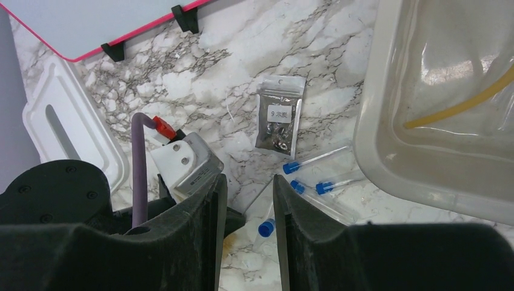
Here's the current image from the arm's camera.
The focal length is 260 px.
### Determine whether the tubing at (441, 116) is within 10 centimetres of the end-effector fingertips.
nope

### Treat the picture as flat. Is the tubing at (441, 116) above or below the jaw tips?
above

